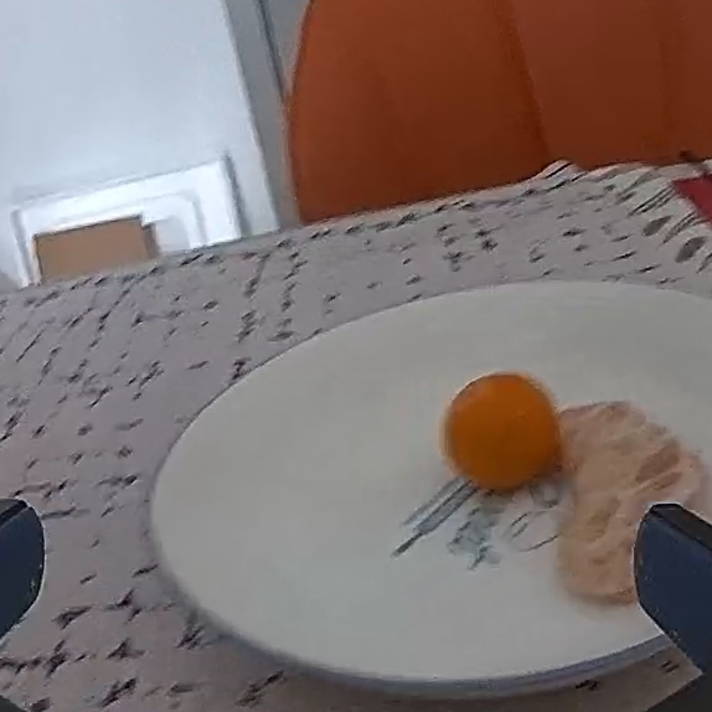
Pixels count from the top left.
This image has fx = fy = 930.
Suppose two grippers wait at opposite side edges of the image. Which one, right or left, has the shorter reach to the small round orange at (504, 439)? Right
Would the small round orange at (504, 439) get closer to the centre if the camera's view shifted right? Yes
